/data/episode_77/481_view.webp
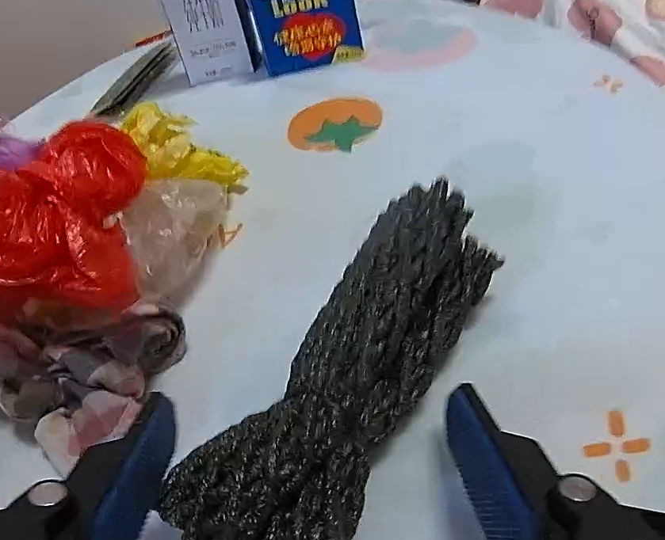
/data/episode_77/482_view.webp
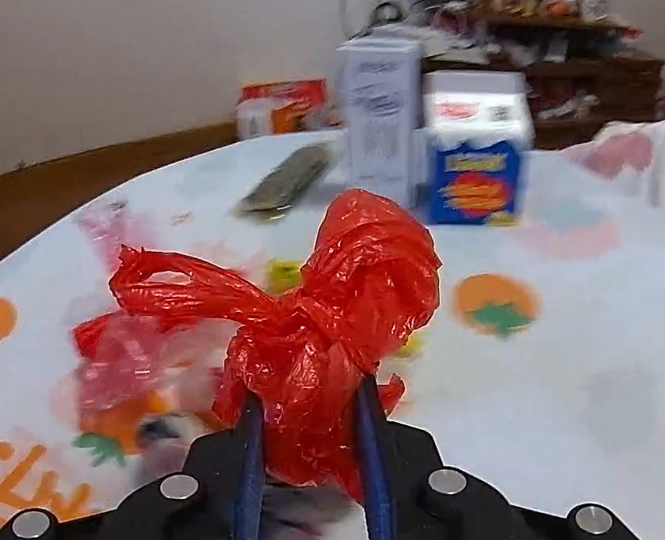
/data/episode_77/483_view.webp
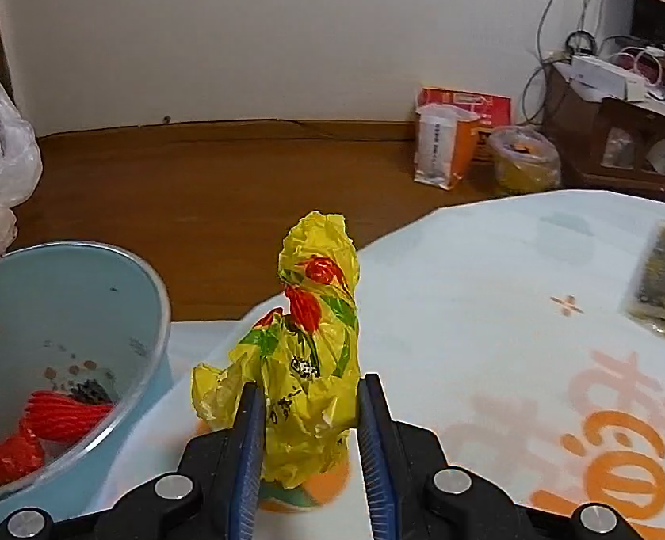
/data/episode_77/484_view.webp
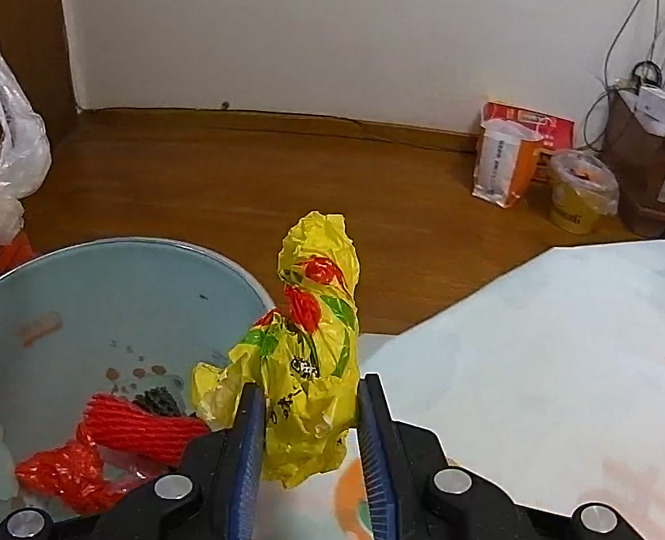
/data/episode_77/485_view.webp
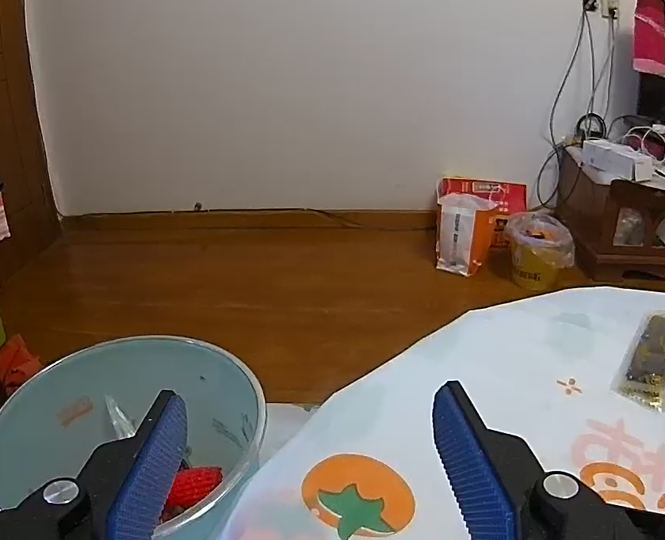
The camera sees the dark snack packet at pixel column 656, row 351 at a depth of 33.0 cm.
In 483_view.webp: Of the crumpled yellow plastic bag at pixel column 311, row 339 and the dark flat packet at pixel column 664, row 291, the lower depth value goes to the crumpled yellow plastic bag.
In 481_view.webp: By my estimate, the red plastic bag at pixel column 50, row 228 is 13.5 cm from the camera.
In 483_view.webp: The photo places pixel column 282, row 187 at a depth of 166.8 cm.
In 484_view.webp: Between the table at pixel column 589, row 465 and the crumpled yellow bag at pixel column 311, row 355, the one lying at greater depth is the table.
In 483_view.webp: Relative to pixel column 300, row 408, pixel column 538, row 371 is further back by 8.9 cm.
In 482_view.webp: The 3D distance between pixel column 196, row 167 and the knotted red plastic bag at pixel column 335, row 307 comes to 37.1 cm.
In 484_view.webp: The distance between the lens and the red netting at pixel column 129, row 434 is 30.8 cm.
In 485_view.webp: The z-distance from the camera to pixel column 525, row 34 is 169.5 cm.
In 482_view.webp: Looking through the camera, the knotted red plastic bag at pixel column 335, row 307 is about 12.5 cm away.
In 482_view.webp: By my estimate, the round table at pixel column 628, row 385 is 22.3 cm from the camera.
